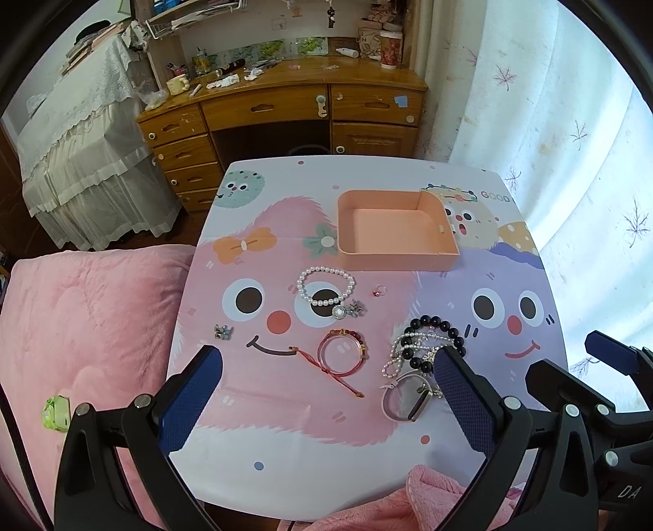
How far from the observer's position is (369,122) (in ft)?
2.610

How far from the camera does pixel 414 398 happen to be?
0.279 metres

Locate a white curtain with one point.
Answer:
(551,123)

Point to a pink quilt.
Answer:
[82,347]

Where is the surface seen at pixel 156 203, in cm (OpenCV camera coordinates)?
(-89.3, -39.0, 107.6)

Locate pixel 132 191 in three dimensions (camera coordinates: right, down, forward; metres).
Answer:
(-0.945, -0.417, 0.907)

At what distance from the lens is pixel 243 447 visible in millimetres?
256

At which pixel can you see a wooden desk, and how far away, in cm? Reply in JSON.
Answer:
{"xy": [286, 102], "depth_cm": 72.9}

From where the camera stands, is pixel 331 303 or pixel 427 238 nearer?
pixel 331 303

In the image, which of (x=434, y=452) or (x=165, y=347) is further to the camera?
(x=165, y=347)

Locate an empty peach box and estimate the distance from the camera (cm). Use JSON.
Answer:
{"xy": [394, 233], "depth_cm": 39.9}

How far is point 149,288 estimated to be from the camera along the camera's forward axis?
1.702 ft

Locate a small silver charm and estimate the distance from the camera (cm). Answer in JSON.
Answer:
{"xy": [223, 332], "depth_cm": 33.0}

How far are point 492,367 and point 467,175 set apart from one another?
418 mm

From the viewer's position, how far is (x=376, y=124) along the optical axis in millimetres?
798

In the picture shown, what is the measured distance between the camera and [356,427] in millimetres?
267

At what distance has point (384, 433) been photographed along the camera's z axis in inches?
10.28

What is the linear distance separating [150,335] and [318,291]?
44.4 cm

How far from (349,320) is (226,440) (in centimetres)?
23.7

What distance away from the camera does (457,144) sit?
0.531m

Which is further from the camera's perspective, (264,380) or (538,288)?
(538,288)

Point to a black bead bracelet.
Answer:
(435, 341)

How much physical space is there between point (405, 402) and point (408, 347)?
7.2 centimetres
